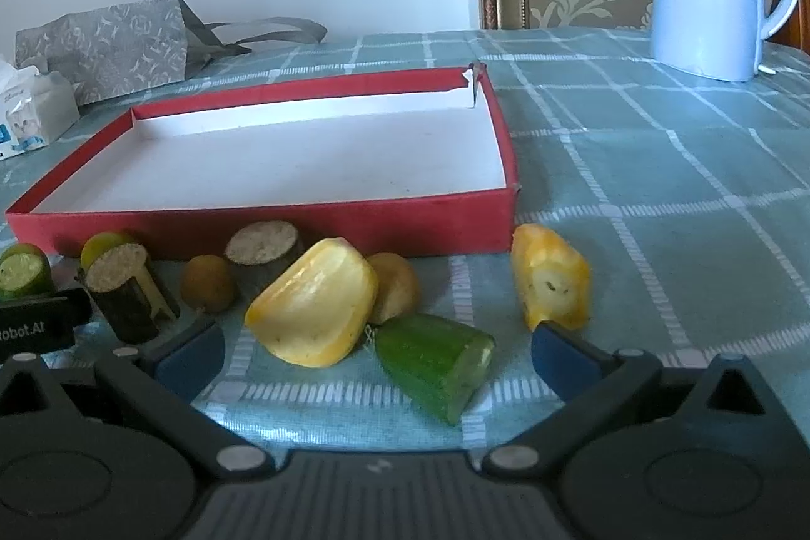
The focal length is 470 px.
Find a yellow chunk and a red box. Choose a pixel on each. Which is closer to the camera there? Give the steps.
Yellow chunk: pixel (309, 317), depth ≈ 16.1 cm
Red box: pixel (167, 171), depth ≈ 33.3 cm
Depths: 16.1 < 33.3
Closer to the camera: yellow chunk
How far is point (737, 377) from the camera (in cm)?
6.5
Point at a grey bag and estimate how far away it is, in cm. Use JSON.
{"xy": [111, 52], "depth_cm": 52.8}
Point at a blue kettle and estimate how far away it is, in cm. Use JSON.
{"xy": [709, 24], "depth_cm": 40.3}
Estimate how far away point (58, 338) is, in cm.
15.1
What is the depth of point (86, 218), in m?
0.225
